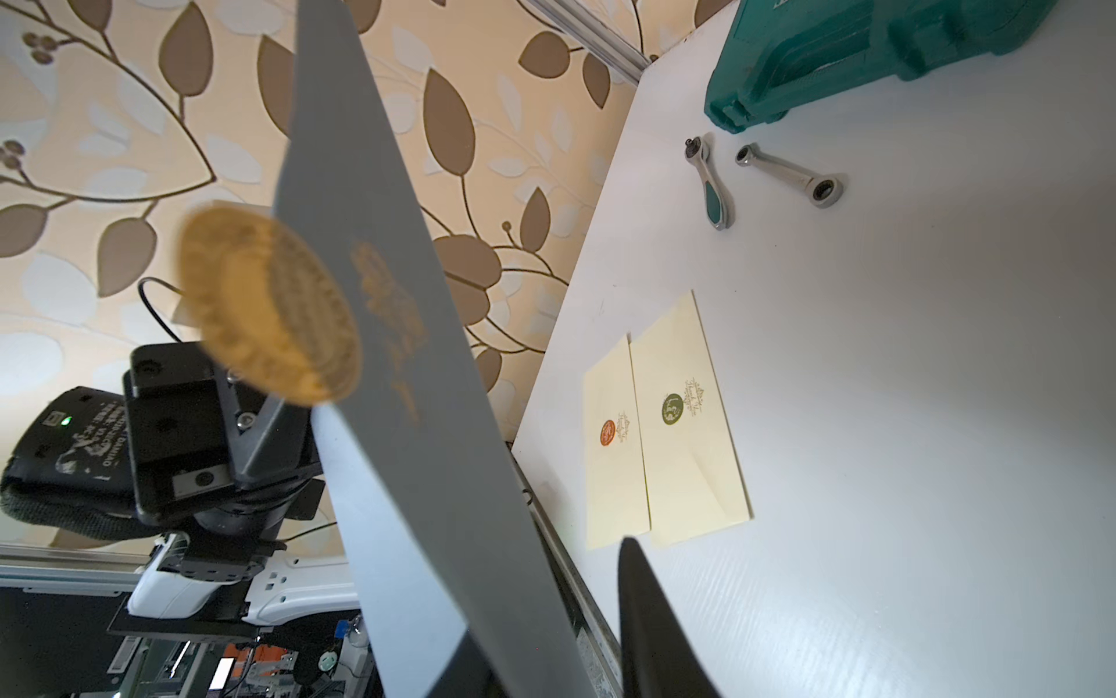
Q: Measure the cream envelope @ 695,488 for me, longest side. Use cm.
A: 21.0
